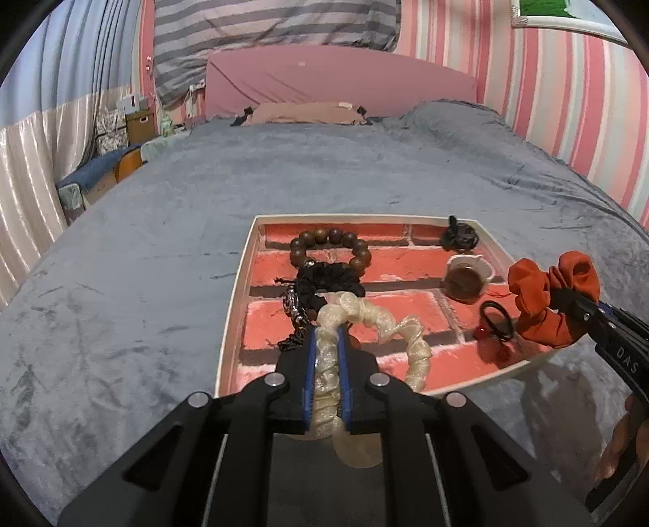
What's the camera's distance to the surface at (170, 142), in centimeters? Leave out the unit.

126.6

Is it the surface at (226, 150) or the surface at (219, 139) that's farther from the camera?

surface at (219, 139)

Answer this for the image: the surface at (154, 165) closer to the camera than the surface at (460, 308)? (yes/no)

no

